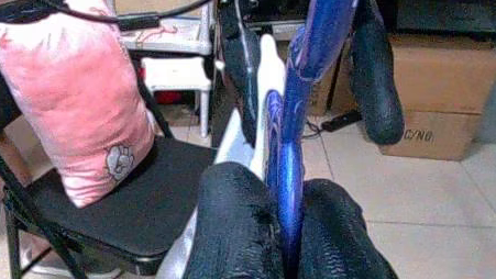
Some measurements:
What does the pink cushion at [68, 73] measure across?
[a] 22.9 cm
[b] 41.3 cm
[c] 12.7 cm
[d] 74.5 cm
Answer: a
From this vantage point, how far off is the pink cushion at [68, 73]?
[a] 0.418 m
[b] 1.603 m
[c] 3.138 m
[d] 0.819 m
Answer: d
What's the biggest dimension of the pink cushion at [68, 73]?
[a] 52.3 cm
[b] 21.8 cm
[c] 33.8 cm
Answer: c
